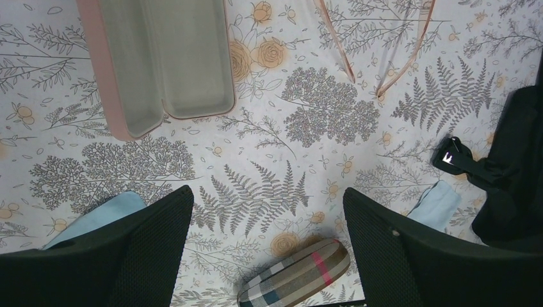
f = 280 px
### Tell which is farther away: the point at (434, 206) or the point at (26, 175). Reply in plain English.
The point at (434, 206).

### What is the distance between the camera and the point at (38, 236)? Reply in plain English.
It's 28.1 centimetres away.

### Say the depth of the point at (358, 39). Reply in plain English.
I'd say 29.9 centimetres.

### how far is the point at (434, 206) from the point at (499, 59) in real life
Reply in plain English.
It comes to 21.6 centimetres.

